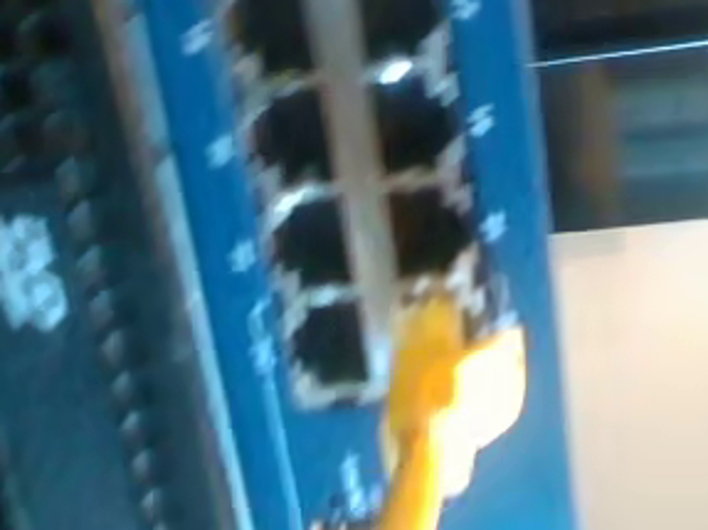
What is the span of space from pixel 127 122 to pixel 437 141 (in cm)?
3.6

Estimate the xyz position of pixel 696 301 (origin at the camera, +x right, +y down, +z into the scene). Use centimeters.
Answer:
(69.6, 7.5, 302.8)

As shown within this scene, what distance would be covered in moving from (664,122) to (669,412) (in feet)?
2.207

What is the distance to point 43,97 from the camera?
0.546ft

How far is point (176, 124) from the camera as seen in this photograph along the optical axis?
17.7cm

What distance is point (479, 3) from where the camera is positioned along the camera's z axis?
0.170 m

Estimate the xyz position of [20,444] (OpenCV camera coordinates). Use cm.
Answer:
(-4.0, 2.2, 18.4)

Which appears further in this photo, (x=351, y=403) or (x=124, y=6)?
(x=351, y=403)

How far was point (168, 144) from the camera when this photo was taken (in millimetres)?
177

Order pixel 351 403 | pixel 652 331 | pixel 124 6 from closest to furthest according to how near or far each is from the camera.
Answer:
1. pixel 124 6
2. pixel 351 403
3. pixel 652 331

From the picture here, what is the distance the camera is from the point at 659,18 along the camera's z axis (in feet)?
2.846

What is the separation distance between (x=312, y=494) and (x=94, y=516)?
0.028 meters

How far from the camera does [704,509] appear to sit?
129.95 inches

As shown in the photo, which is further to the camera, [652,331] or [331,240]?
[652,331]

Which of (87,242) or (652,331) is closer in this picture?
(87,242)

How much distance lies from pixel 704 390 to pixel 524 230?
3.047 metres

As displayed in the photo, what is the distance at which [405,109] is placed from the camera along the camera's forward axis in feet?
0.576

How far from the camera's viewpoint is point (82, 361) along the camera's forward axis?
179mm

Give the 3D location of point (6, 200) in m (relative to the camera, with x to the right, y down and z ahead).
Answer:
(-0.039, -0.007, 0.171)

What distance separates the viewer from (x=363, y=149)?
0.178 metres

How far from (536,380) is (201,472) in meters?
0.043

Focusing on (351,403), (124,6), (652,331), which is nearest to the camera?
(124,6)

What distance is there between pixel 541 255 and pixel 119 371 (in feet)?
0.172
